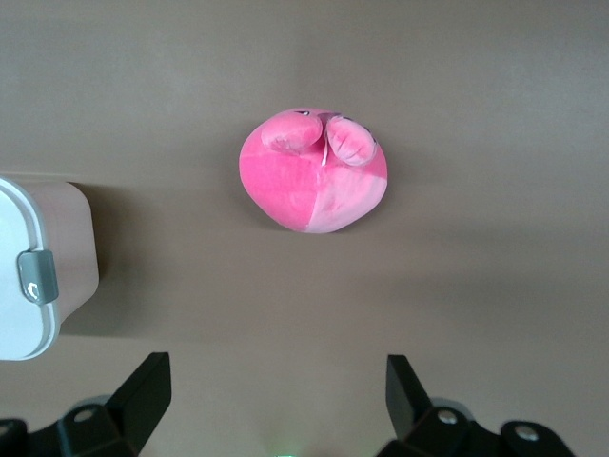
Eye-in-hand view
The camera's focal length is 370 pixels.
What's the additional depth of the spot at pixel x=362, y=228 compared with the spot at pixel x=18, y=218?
Along the optical axis, the spot at pixel x=362, y=228 is offset behind the spot at pixel x=18, y=218 by 13.9 centimetres.
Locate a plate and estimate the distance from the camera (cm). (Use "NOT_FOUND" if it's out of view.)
NOT_FOUND
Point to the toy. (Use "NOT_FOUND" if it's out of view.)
x=315, y=176
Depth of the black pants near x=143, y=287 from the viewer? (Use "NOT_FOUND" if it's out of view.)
NOT_FOUND
